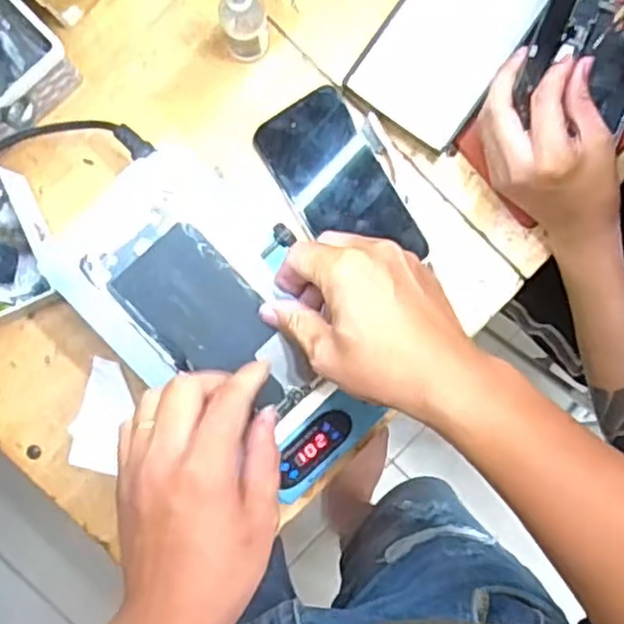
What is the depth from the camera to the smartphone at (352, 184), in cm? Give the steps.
Edges: (315, 89), (422, 260)
True size parallel to the image plane ≈ 16.1 cm
Size in the image = sqrt((422 - 315)^2 + (260 - 89)^2) = 202 px
Focal length ≈ 730 px
Depth = focal length * true size / size in the image = 730 * 16.1 / 202 = 58.2 cm
